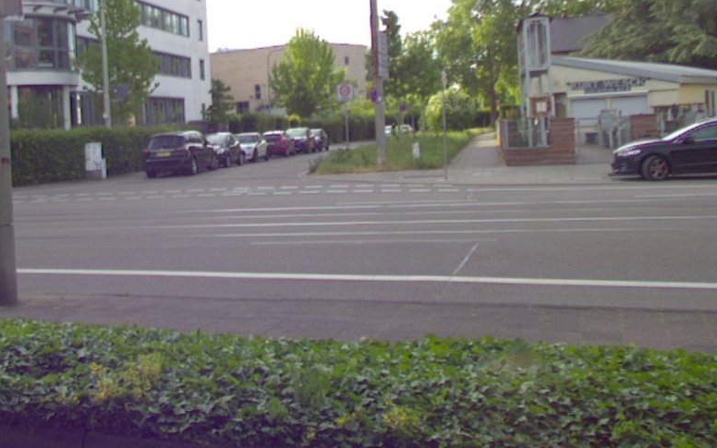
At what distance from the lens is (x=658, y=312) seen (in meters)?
8.29

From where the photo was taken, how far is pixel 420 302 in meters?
9.54

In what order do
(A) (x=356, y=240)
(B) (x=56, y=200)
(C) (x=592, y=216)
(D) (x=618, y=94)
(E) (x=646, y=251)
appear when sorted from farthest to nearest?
(D) (x=618, y=94), (B) (x=56, y=200), (C) (x=592, y=216), (A) (x=356, y=240), (E) (x=646, y=251)

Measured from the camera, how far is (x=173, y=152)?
32.7 m

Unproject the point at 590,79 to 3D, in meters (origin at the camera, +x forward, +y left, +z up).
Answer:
(44.76, -10.41, 6.55)

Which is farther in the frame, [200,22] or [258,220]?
[200,22]

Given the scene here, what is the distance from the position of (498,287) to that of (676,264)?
89.2 inches

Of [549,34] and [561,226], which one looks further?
[549,34]

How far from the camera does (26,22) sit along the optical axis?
950 centimetres

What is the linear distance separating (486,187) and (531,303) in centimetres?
1602

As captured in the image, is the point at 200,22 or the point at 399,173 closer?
the point at 399,173

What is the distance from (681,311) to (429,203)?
11852 mm

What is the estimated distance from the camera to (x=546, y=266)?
11.3 m

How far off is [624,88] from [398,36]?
1110 cm

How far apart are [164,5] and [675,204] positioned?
5139cm

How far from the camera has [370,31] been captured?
30756 mm

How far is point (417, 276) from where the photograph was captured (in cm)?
1089

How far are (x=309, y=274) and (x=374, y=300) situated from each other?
1847 millimetres

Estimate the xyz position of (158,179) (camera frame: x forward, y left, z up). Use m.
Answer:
(34.71, 7.69, 1.62)

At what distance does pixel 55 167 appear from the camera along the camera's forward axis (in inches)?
1240

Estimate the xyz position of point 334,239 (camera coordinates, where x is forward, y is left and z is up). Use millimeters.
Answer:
(14219, 410, -229)

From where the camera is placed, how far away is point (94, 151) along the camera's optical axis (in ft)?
109

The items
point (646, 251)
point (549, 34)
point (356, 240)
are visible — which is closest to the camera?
point (646, 251)
